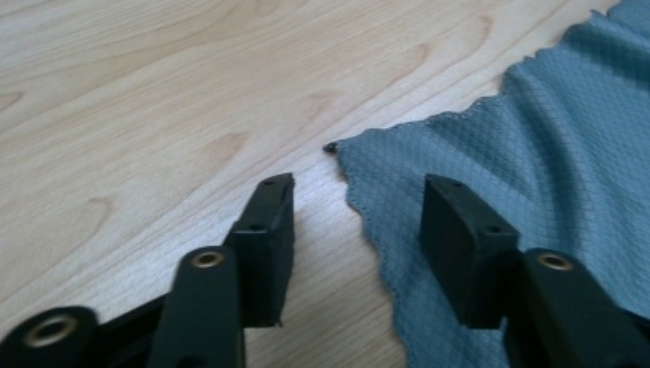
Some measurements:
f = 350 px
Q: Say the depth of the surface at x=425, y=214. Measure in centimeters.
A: 9 centimeters
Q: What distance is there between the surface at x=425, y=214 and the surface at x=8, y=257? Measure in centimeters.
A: 13 centimeters
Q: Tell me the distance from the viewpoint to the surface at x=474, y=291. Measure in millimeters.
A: 70 millimeters
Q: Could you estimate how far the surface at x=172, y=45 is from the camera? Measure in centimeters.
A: 15 centimeters
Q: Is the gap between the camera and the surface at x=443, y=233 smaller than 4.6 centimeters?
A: no
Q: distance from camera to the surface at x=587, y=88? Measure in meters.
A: 0.13 meters
